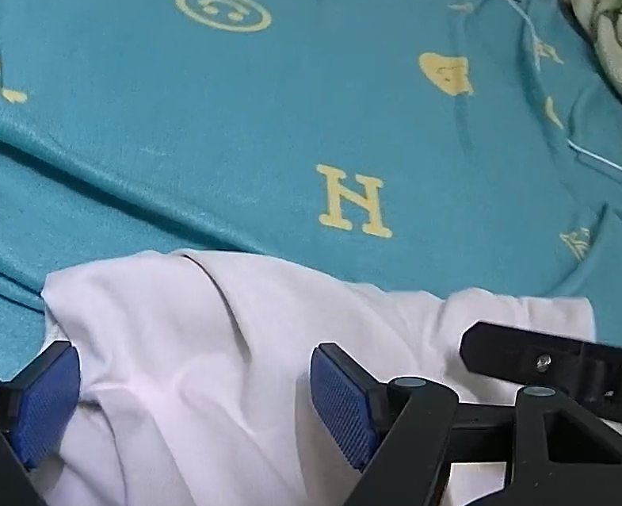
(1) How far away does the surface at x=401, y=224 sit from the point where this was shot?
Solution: Around 13.1 inches
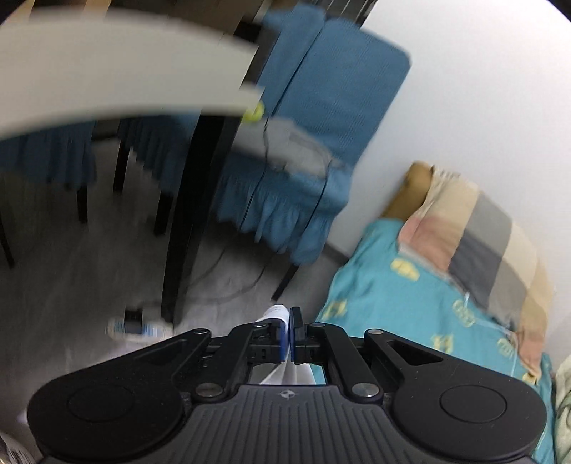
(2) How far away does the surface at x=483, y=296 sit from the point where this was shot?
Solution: Around 23.0 inches
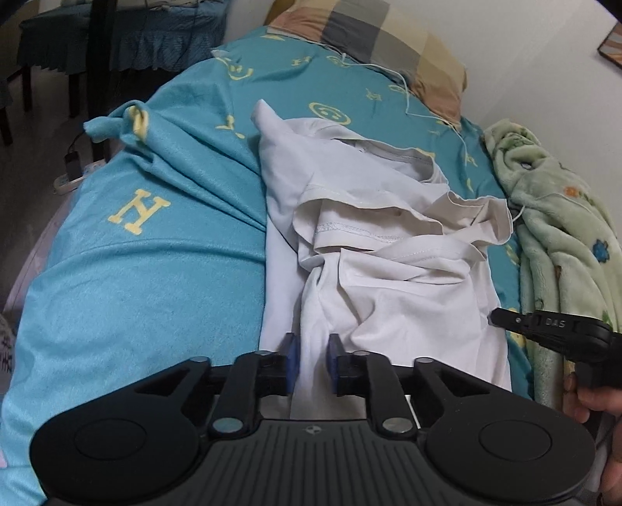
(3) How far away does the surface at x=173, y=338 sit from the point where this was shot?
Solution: Around 7.0 inches
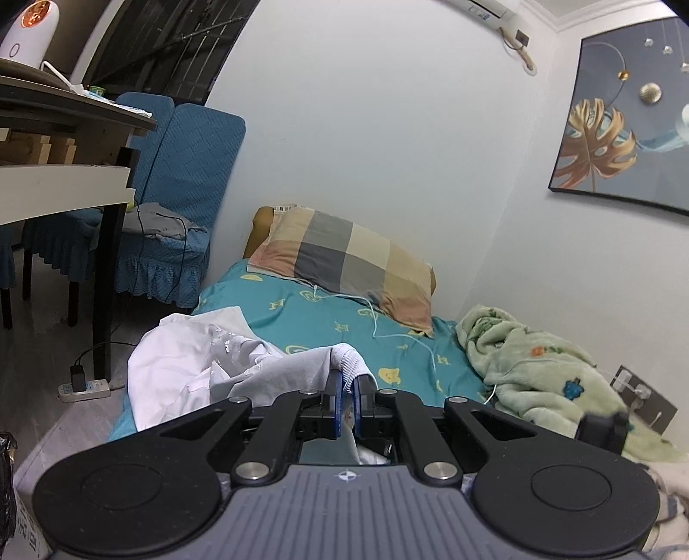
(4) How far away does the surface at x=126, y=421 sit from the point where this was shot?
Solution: Around 13.3 inches
